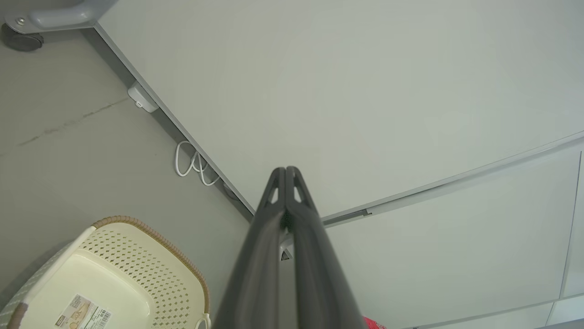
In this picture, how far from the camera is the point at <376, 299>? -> 128.8 cm.
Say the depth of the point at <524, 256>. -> 102.1 cm.
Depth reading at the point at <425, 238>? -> 98.5 cm.
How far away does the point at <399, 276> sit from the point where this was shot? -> 115.0 cm.
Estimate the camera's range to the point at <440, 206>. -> 88.0 cm.
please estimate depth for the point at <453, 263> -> 107.4 cm.
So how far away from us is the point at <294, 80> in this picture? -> 63.9 cm.
